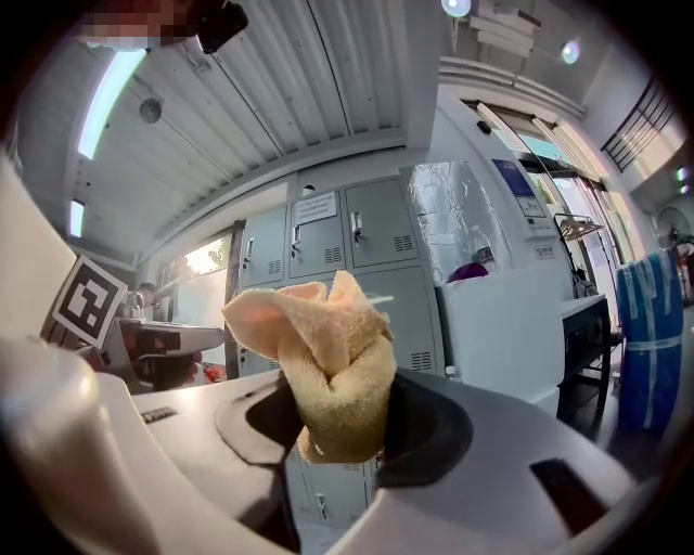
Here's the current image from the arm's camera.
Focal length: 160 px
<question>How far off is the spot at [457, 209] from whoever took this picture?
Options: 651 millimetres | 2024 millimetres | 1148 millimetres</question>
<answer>651 millimetres</answer>
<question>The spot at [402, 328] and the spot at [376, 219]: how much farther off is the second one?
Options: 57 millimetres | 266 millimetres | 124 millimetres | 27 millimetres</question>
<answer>124 millimetres</answer>
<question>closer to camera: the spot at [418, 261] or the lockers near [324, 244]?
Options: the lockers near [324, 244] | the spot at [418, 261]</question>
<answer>the spot at [418, 261]</answer>
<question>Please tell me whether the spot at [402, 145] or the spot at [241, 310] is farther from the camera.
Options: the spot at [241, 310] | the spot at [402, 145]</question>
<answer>the spot at [402, 145]</answer>
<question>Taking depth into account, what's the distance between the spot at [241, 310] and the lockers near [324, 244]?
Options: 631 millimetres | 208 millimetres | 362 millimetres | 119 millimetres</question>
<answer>631 millimetres</answer>
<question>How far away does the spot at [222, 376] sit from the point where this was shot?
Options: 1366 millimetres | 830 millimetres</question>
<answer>1366 millimetres</answer>
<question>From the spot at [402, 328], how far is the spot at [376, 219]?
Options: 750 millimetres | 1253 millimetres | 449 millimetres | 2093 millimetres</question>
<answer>449 millimetres</answer>
